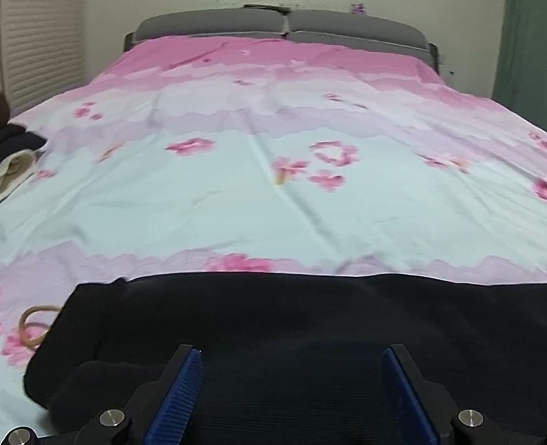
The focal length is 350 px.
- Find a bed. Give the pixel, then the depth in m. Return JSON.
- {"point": [295, 196], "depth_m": 0.38}
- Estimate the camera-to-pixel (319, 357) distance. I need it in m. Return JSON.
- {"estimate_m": 0.16}
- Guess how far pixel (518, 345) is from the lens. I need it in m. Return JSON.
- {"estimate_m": 0.18}
